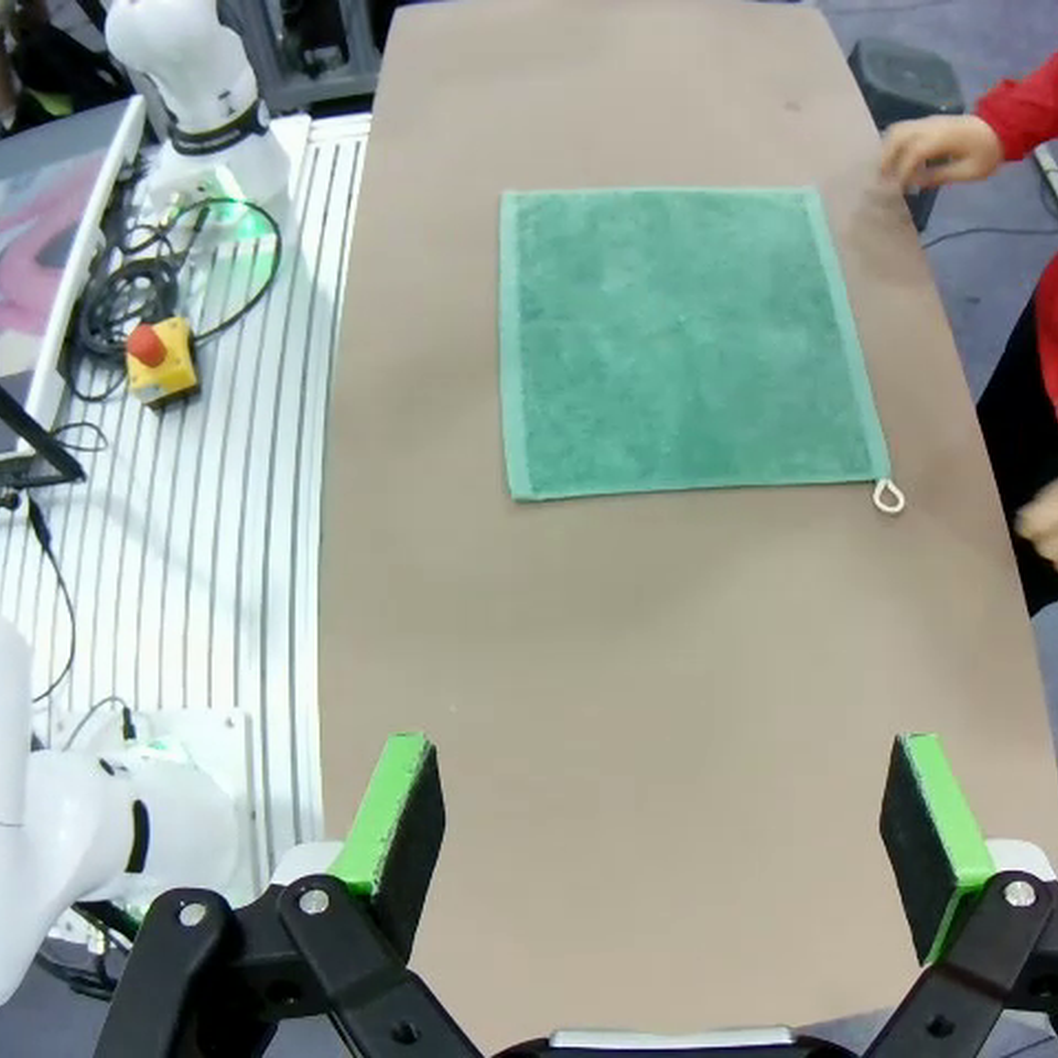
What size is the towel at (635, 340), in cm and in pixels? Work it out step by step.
Physical size: about 34.0 cm
Edge pixels: (498, 348), (855, 329)
Apparent size = sqrt((855 - 498)^2 + (348 - 329)^2) = 358 px
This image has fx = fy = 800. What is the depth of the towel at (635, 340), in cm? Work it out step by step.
Depth = focal length * physical size / apparent size = 800 * 34.0 / 358 = 76.0 cm
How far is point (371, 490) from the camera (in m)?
0.645
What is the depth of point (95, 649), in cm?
70.7
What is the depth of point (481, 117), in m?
0.803
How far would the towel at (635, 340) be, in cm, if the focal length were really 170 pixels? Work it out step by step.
Depth = focal length * physical size / apparent size = 170 * 34.0 / 358 = 16.1 cm
